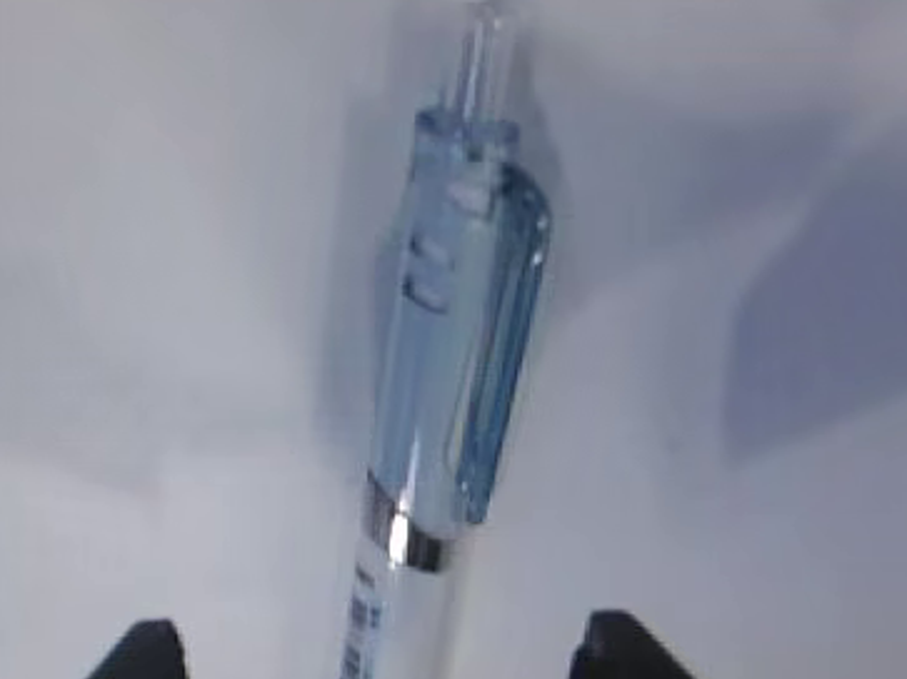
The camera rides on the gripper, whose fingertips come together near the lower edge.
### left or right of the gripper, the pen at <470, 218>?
right

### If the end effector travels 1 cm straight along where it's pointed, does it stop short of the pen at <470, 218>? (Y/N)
Y.

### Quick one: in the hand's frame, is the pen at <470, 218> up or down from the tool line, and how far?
3.8 cm up.

